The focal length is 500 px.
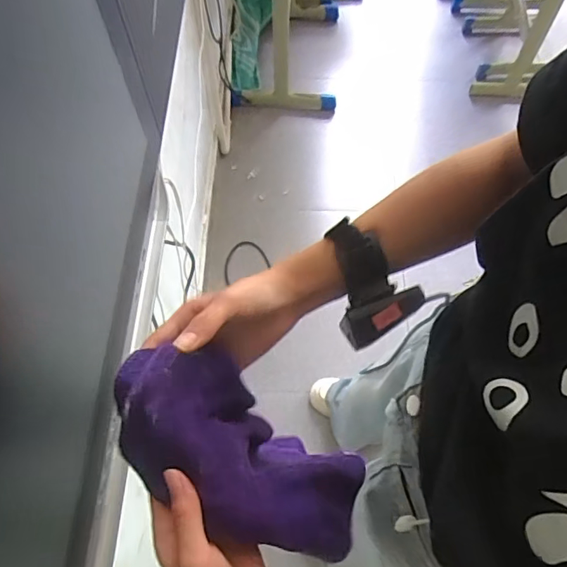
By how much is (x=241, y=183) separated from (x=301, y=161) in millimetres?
255

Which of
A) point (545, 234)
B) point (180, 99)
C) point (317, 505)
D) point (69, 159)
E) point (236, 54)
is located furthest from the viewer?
point (236, 54)

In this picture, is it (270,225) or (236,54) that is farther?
(236,54)

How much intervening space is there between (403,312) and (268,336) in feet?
0.363

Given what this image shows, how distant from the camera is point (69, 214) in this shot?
2.319 ft

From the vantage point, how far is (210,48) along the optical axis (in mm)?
1612

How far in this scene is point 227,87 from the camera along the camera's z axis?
176.4cm

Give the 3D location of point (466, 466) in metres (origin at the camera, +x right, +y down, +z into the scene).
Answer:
(0.098, 0.098, 0.266)

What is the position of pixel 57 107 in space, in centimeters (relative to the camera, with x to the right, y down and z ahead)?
(-25.5, -19.9, 58.1)

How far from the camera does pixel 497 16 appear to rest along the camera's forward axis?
216.9 centimetres

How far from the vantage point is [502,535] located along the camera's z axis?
23.0 cm

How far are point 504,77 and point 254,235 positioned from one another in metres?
1.143

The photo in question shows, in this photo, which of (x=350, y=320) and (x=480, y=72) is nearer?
(x=350, y=320)

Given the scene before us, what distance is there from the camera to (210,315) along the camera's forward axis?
34.1cm

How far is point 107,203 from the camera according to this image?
2.306 ft

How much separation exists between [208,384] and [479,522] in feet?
0.630

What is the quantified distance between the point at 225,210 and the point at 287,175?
27.6 centimetres

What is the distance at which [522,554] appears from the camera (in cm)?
21.2

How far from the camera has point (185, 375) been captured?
1.133 feet

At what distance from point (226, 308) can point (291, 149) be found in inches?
60.64

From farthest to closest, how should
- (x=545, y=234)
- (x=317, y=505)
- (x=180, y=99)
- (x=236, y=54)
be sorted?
(x=236, y=54) → (x=180, y=99) → (x=317, y=505) → (x=545, y=234)

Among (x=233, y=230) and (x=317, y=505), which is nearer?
(x=317, y=505)

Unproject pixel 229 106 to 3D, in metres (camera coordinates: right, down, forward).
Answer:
(-0.186, -0.604, 1.745)
